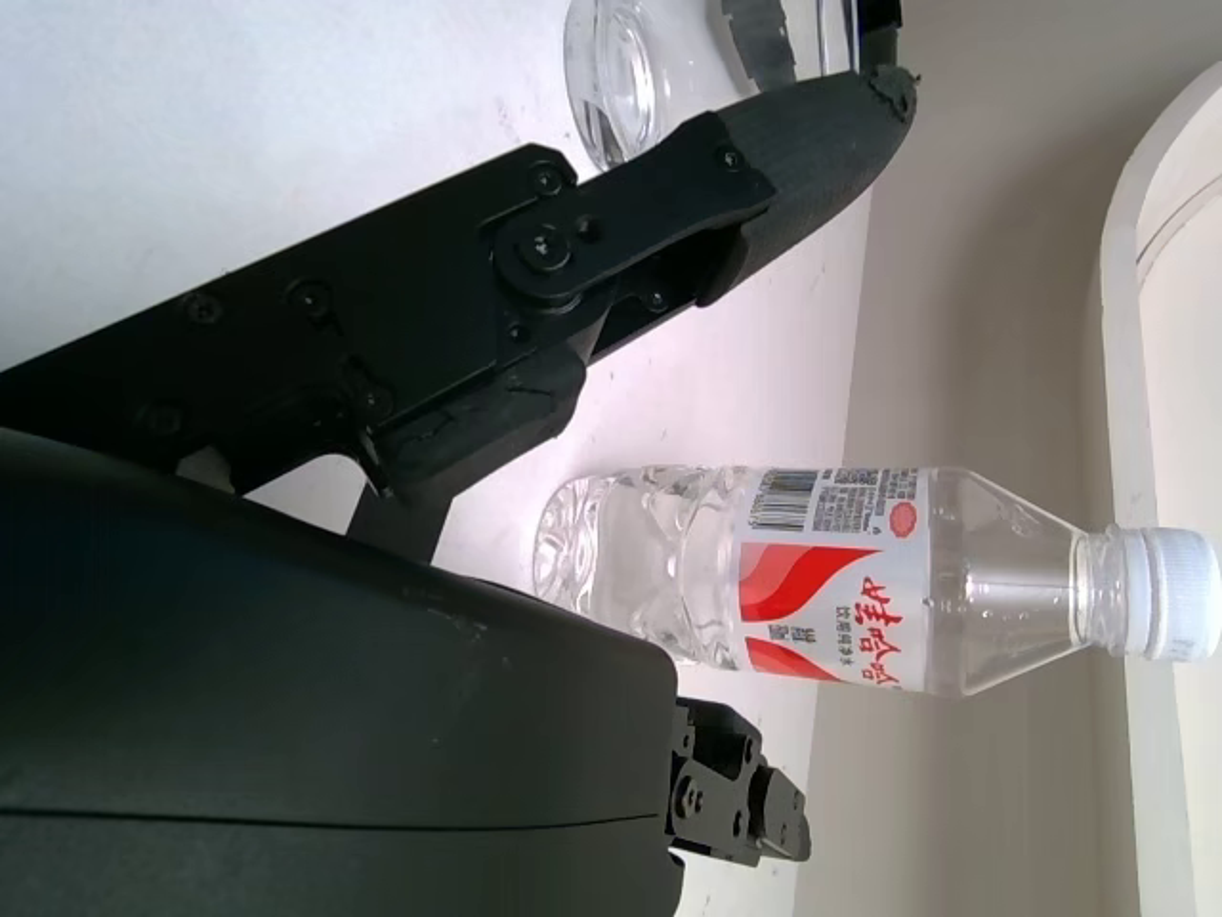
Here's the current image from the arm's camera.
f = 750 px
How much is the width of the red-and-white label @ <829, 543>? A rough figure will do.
Roughly 5 cm.

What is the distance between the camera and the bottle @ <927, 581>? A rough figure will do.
Roughly 18 cm.

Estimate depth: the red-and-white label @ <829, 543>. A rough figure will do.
Roughly 19 cm.

